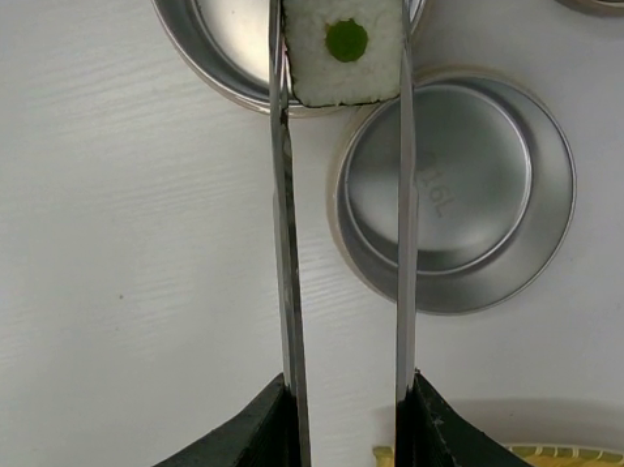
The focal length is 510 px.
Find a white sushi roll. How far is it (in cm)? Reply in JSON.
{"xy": [343, 38], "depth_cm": 17.1}
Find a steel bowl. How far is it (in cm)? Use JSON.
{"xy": [216, 31], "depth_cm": 23.8}
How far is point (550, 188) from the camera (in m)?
0.249
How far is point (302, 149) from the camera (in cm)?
26.7
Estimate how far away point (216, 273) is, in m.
0.292
